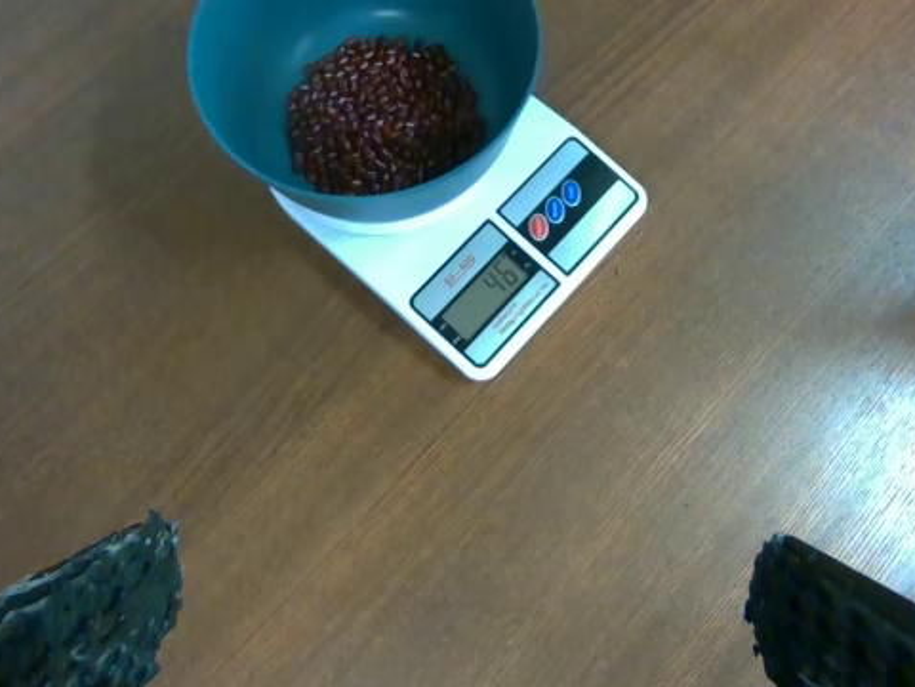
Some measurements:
Of the white scale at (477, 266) and the bowl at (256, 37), the fingers are closer to the white scale.
